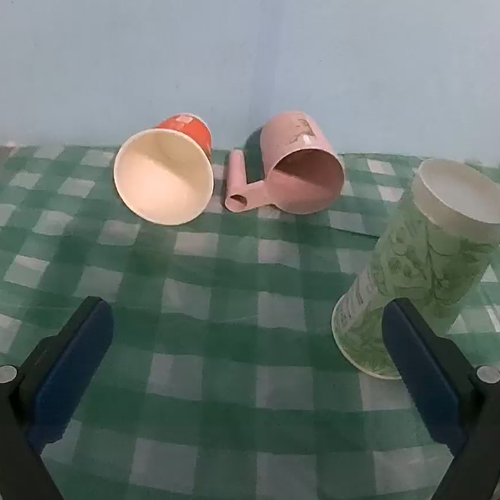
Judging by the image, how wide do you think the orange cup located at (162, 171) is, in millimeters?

Looks like 87 millimeters.

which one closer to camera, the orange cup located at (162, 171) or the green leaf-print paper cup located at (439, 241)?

The green leaf-print paper cup is nearer.

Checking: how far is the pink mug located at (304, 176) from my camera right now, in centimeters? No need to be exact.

That's 37 centimeters.

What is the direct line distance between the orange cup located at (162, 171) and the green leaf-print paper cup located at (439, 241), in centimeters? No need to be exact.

About 25 centimeters apart.

